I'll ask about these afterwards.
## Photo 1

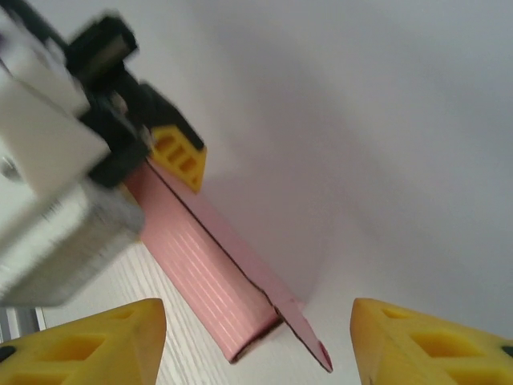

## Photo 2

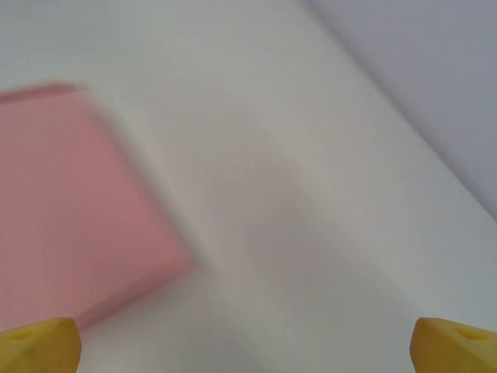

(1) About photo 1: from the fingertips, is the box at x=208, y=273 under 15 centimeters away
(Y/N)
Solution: Y.
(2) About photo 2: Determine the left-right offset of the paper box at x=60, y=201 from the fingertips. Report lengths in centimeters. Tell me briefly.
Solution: 12.8 centimeters to the left, more or less.
